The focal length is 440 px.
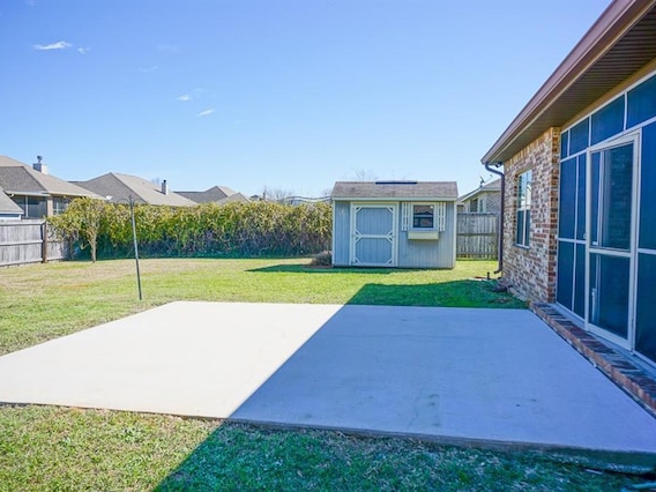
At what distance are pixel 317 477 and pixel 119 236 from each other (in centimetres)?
1745

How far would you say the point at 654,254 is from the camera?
3509 mm

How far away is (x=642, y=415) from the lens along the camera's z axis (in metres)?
2.85

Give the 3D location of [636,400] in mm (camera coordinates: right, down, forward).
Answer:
(2170, 1083, 3080)

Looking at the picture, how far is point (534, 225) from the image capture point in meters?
7.10

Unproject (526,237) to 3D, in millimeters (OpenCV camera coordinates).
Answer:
(3560, -155, 7877)

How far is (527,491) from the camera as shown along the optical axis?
2112 mm

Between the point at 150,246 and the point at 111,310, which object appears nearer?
the point at 111,310

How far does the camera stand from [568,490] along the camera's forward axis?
2.12 metres

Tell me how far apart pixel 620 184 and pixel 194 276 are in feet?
30.8

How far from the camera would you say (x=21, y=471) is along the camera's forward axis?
2323mm

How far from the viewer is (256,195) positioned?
117 ft

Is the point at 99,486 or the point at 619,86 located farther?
the point at 619,86

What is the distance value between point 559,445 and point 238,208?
15878 millimetres

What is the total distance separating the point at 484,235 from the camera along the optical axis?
51.8 feet

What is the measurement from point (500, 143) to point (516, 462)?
258 inches

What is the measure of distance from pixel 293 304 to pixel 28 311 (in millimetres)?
4069

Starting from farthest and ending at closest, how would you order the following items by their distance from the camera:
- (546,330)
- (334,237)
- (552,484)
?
(334,237) → (546,330) → (552,484)

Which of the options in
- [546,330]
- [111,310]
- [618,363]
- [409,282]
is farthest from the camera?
[409,282]

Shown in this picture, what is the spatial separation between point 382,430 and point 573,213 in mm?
4238

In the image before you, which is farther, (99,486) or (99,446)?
(99,446)

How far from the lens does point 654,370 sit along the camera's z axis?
343cm

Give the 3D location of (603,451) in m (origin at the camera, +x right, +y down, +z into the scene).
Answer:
(1.52, 1.13, 2.42)
